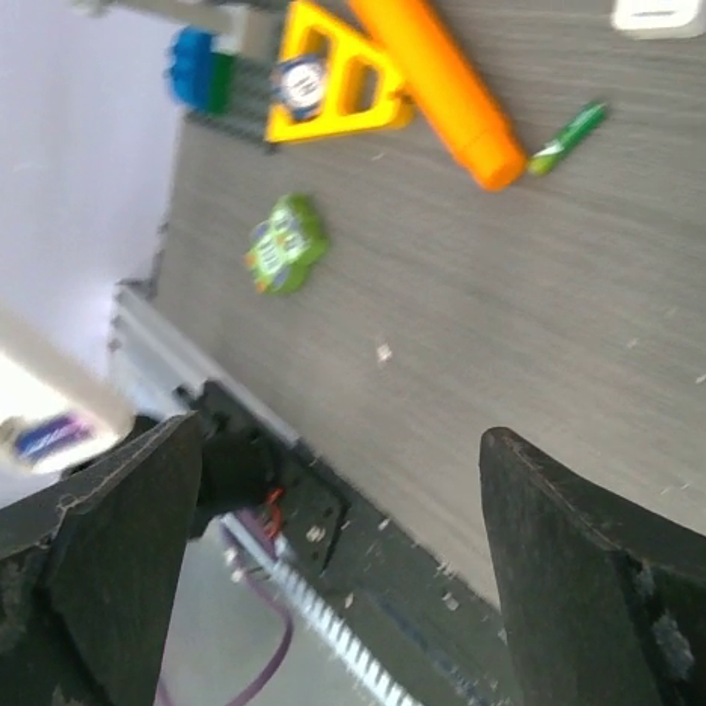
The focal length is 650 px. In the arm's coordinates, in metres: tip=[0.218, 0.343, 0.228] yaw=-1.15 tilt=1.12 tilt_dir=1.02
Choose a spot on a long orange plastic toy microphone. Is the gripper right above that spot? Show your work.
Long orange plastic toy microphone: pixel (424, 33)
Going straight down, the gripper lands at: (705, 391)
Error right in the image ≈ -0.131 m
Error up in the image ≈ 0.188 m
Image right, in the arm's axes = (cos(yaw), sin(yaw)) = (cos(-1.15), sin(-1.15)) = (0.408, -0.913)
Image up, in the arm's axes = (-sin(yaw), cos(yaw)) = (0.913, 0.408)
Move = error right · image right + error up · image up = -0.131 · (0.408, -0.913) + 0.188 · (0.913, 0.408) = (0.118, 0.196) m
New position = tip + move = (0.218, 0.343) + (0.118, 0.196) = (0.336, 0.539) m
Length of the move = √(0.118² + 0.196²) = 0.229 m
Lined up (within 0.02 m)? 0.229 ≥ 0.02, so no
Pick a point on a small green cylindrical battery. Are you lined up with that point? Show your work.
Small green cylindrical battery: pixel (589, 119)
Going straight down, the gripper lands at: (705, 391)
Error right in the image ≈ -0.049 m
Error up in the image ≈ 0.127 m
Image right, in the arm's axes = (cos(yaw), sin(yaw)) = (cos(-1.15), sin(-1.15)) = (0.408, -0.913)
Image up, in the arm's axes = (-sin(yaw), cos(yaw)) = (0.913, 0.408)
Move = error right · image right + error up · image up = -0.049 · (0.408, -0.913) + 0.127 · (0.913, 0.408) = (0.096, 0.097) m
New position = tip + move = (0.218, 0.343) + (0.096, 0.097) = (0.314, 0.440) m
Length of the move = √(0.096² + 0.097²) = 0.136 m
Lined up (within 0.02 m)? 0.136 ≥ 0.02, so no
